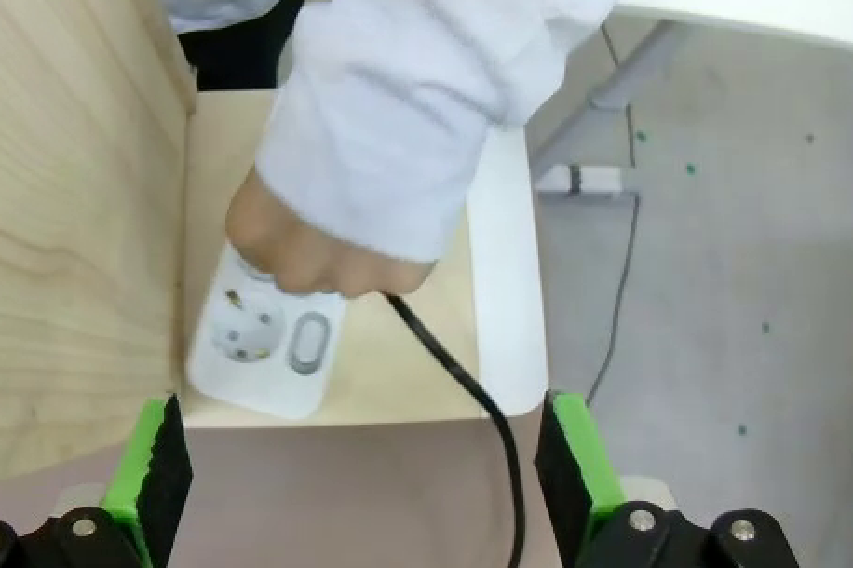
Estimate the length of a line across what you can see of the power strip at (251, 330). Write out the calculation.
True size ~ 7.2 cm
Edges: (201, 315), (336, 357)
Apparent size = sqrt((336 - 201)**2 + (357 - 315)**2) = 141 px
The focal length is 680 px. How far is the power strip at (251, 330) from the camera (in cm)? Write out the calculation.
Distance = focal length * true size / apparent size = 680 * 7.2 / 141 = 34.7 cm
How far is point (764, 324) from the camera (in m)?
1.353
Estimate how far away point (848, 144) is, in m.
1.469
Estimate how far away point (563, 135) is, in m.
1.094
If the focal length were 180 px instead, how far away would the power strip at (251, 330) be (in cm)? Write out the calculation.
Distance = focal length * true size / apparent size = 180 * 7.2 / 141 = 9.2 cm
